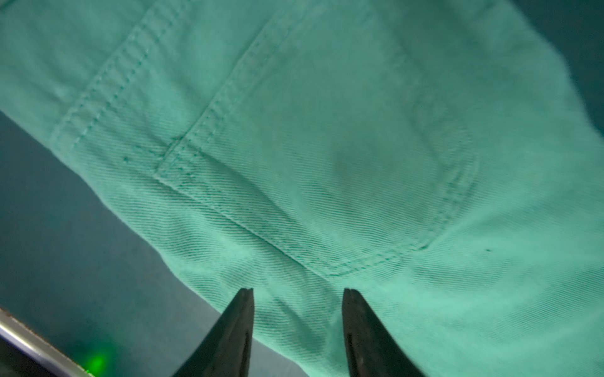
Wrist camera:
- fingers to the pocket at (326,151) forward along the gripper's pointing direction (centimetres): 5.1
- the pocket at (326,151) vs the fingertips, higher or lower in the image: higher
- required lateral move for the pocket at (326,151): right
